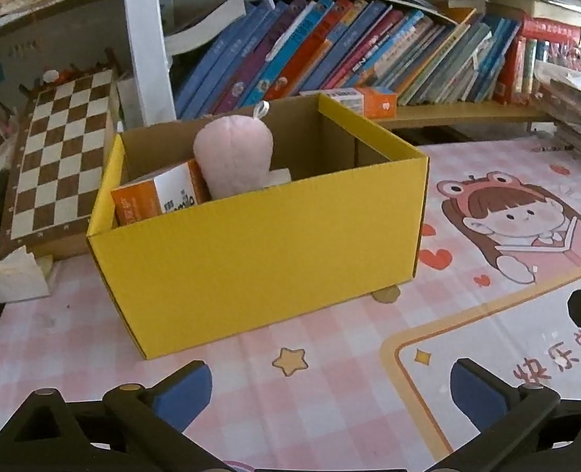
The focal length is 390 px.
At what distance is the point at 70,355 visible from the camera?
28.9 cm

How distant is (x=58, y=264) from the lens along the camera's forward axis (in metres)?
0.396

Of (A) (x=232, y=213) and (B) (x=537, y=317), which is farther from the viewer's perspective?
(B) (x=537, y=317)

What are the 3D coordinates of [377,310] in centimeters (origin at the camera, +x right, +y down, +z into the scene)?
(7.1, 6.1, 30.8)

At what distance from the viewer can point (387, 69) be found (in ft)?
2.002

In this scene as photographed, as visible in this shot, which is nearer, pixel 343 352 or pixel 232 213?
pixel 232 213

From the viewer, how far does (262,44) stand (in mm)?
539

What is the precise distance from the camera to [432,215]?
0.421 m

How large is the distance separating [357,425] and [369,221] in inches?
5.58

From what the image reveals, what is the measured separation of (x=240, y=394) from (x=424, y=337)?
5.70 inches

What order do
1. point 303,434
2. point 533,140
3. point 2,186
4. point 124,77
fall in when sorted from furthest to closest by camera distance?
point 533,140 > point 124,77 > point 2,186 > point 303,434

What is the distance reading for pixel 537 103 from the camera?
663mm

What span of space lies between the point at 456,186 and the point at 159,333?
1.308 ft

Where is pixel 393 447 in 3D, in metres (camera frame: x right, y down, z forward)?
(0.062, 0.131, 0.210)

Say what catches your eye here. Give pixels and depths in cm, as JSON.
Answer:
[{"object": "pink plush toy", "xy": [233, 154], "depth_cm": 35.9}, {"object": "crumpled tissue", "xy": [20, 275], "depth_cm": 34.0}, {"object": "chessboard", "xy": [64, 154], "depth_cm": 42.0}, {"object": "orange-and-white carton", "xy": [156, 196], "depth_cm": 28.4}]

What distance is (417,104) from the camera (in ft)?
2.120

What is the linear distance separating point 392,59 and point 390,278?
445mm

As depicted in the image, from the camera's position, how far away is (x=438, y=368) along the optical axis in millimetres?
255
